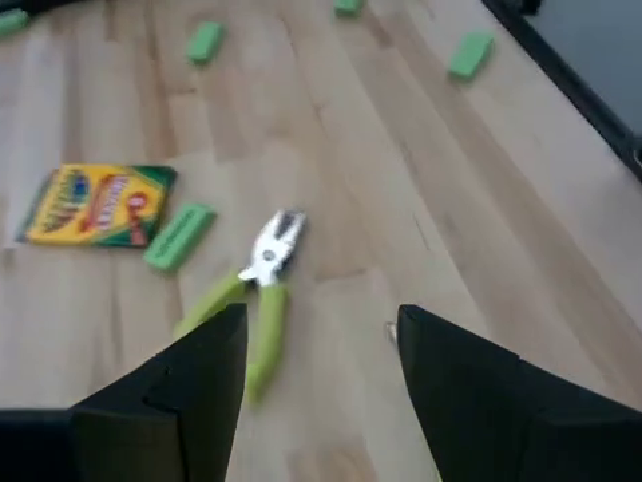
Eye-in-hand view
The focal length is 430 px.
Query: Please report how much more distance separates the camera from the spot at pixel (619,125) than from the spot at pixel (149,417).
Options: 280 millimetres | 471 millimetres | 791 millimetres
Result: 280 millimetres
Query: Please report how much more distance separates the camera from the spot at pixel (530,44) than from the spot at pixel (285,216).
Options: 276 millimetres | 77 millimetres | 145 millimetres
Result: 77 millimetres
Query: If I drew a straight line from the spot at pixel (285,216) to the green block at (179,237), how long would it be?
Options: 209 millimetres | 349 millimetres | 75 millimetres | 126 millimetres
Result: 75 millimetres
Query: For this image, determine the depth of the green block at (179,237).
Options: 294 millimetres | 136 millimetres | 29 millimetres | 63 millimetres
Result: 294 millimetres
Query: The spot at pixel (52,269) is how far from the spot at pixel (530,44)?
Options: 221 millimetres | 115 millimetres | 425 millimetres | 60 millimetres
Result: 425 millimetres
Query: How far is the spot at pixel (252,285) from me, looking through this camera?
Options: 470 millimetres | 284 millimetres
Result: 284 millimetres
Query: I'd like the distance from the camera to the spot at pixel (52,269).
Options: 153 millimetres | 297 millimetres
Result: 297 millimetres
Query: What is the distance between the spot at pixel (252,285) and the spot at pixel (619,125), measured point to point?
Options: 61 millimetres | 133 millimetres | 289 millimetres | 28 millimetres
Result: 289 millimetres
